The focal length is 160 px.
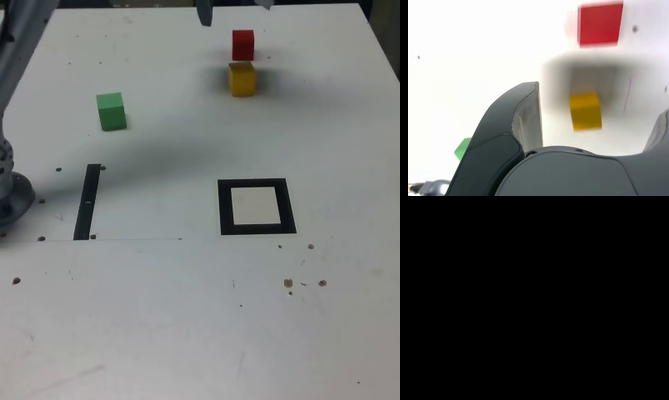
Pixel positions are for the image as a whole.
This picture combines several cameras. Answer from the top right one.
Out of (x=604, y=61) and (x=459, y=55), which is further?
(x=459, y=55)

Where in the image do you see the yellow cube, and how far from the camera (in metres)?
(585, 110), 0.219 metres

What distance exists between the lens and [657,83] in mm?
225

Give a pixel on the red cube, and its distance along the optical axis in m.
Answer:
[599,24], 0.166 m

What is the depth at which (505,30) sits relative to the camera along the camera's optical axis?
0.219 m

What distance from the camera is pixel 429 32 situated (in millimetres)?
235

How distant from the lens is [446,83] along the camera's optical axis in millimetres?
274

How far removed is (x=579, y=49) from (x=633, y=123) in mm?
153

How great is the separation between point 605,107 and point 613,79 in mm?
49

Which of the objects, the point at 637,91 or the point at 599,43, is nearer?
the point at 599,43

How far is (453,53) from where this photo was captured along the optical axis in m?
0.246

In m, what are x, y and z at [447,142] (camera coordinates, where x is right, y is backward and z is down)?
(-0.198, -0.348, 0.098)

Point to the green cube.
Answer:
(463, 148)

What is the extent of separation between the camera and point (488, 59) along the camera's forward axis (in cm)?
24.2

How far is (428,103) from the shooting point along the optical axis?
0.302 meters

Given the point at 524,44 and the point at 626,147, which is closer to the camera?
the point at 524,44

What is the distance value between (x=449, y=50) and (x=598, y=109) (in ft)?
0.784

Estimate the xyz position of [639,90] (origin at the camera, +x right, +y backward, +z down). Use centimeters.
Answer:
(15.1, -23.4, -1.2)

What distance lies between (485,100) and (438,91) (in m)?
0.088

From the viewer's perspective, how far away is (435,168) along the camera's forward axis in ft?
1.320
